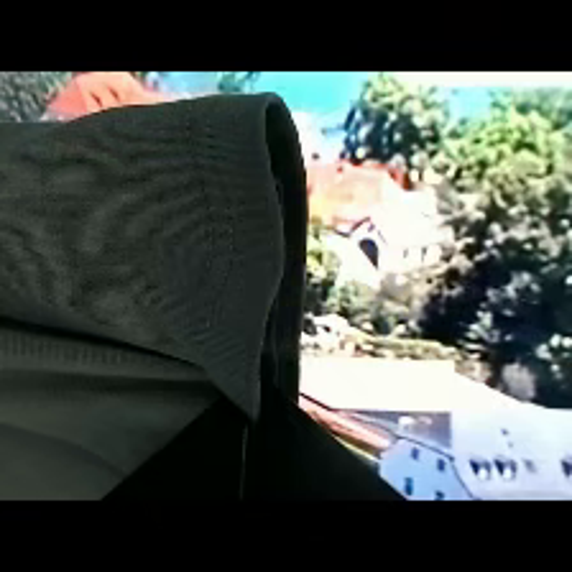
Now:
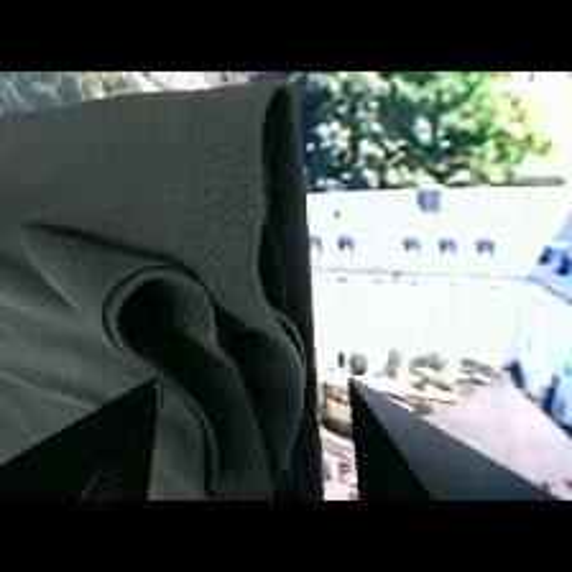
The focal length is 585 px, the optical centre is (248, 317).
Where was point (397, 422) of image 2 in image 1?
on the gripper
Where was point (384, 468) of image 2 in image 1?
on the gripper
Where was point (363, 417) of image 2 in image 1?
on the gripper
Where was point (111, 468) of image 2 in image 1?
on the gripper
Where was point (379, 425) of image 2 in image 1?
on the gripper
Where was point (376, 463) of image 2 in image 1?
on the gripper
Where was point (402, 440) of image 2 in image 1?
on the gripper
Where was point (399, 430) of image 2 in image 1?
on the gripper
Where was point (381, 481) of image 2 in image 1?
on the gripper
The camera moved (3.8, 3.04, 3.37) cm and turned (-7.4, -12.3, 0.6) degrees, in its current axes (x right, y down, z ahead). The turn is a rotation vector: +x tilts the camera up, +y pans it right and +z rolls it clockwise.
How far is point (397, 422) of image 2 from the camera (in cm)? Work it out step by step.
Match in image 1: it moves with the camera, so can't triangulate
Estimated depth ≈ 16.0 cm
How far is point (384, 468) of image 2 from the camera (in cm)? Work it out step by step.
Match in image 1: it moves with the camera, so can't triangulate
Estimated depth ≈ 16.1 cm
